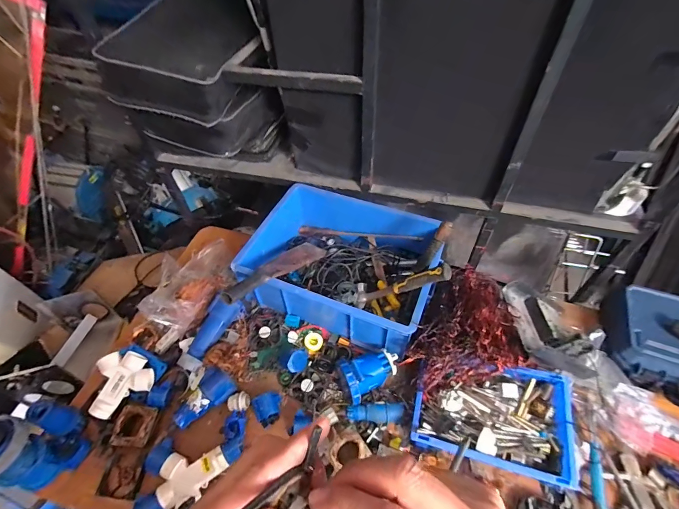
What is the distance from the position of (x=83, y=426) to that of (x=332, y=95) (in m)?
0.996

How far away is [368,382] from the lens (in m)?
0.802

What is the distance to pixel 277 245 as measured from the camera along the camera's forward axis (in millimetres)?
1079

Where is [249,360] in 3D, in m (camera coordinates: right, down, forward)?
(-0.233, 0.273, 0.905)

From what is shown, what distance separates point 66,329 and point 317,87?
1227 millimetres

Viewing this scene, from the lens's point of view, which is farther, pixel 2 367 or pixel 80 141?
pixel 80 141

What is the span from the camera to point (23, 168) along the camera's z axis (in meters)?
1.337

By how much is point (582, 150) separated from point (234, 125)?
92.8 cm

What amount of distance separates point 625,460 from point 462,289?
490 millimetres

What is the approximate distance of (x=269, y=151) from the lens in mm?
1163

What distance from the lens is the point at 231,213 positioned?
1707 mm

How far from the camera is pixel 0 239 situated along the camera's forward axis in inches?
53.41

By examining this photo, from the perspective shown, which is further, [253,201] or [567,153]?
[253,201]

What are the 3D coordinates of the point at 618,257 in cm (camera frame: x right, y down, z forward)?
(79.1, 0.9, 99.6)

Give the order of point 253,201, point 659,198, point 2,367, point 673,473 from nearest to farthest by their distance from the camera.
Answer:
point 673,473
point 659,198
point 2,367
point 253,201

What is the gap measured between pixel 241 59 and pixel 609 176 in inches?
39.05

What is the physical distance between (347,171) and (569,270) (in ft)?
4.914

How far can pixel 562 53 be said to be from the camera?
2.187 feet

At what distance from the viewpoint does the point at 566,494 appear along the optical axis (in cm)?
71.0

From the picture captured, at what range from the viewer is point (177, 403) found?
863 mm

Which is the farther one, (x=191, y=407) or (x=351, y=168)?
(x=351, y=168)

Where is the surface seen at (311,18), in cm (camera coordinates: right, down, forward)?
(-6.2, -53.0, 78.9)

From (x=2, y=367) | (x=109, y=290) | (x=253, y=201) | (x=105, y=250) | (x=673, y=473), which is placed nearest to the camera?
(x=673, y=473)
